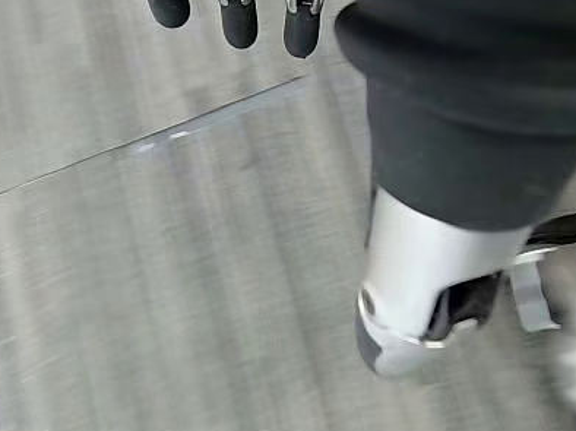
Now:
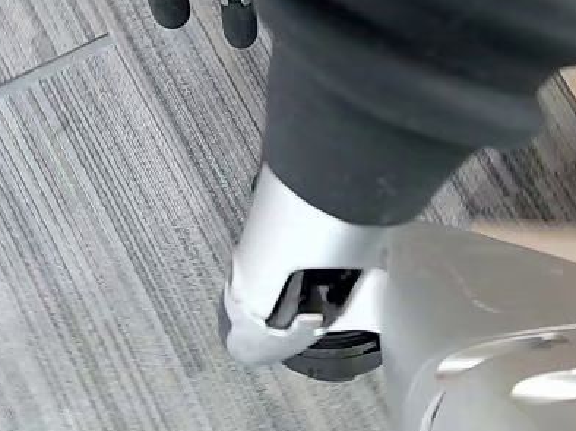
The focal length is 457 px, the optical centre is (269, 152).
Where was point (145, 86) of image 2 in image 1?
[335, 134]
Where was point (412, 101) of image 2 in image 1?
on the gripper
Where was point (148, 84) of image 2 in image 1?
[338, 131]
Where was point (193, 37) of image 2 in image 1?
hidden
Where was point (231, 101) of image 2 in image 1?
hidden
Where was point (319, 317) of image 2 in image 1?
moved
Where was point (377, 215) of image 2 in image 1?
on the gripper
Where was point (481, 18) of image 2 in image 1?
on the gripper
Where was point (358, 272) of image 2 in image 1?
on the gripper
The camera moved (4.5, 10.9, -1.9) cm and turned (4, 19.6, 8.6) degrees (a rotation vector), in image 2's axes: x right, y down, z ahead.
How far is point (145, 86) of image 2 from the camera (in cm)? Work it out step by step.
Match in image 1: (335, 134)
Lens distortion: small
Corrected for the turn = (335, 134) rotated by (-4, -19.6, -8.6) degrees = (176, 168)
Disparity in y = 168 - 86 = 82 px
Pixels from centre = 168 - 152 = 16 px
Depth = (focal length · move down - pixels from centre · move ahead) / disparity = (457 · 10.9 - 16 · (-1.9)) / 82 = (4981.3 - (-30.4)) / 82 = 5011.7 / 82 = 61.1 cm
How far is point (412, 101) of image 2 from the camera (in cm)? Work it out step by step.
Match in image 1: it moves with the camera, so can't triangulate
Depth by eye ≈ 6.3 cm
